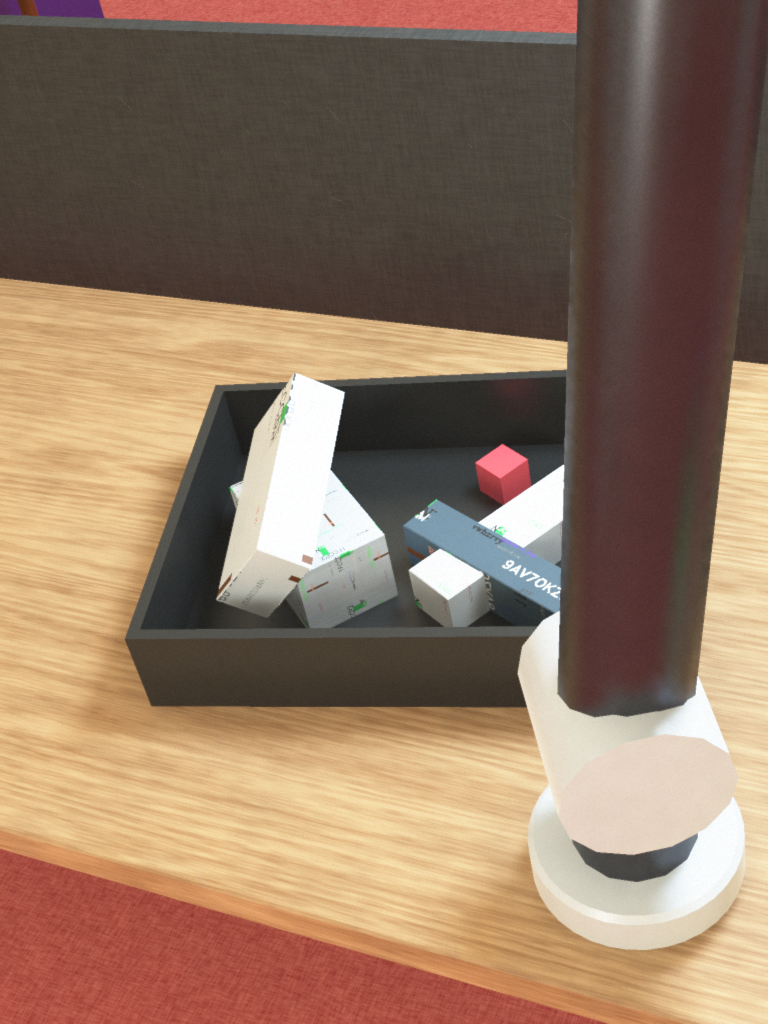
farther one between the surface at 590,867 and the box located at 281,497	the box located at 281,497
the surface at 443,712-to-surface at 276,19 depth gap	9ft
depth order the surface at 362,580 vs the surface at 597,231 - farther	the surface at 362,580
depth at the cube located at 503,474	4ft
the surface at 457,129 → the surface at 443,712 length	2ft
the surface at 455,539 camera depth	4ft
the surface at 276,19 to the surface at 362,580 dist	10ft
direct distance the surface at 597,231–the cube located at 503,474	2ft
